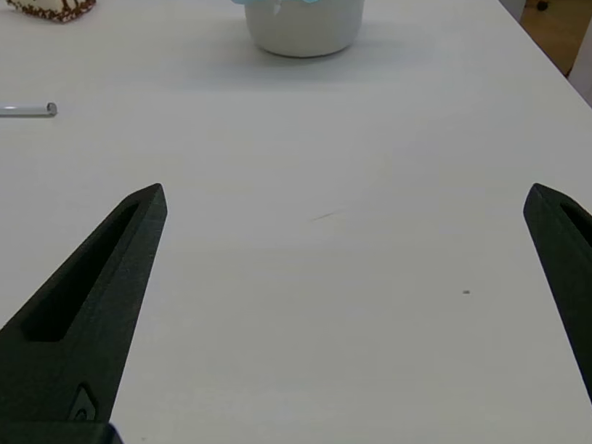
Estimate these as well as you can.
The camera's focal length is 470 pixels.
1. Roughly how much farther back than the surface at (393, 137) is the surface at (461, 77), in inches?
~2.9 in
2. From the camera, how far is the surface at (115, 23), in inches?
~20.8 in
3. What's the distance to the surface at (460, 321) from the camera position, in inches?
~8.5 in
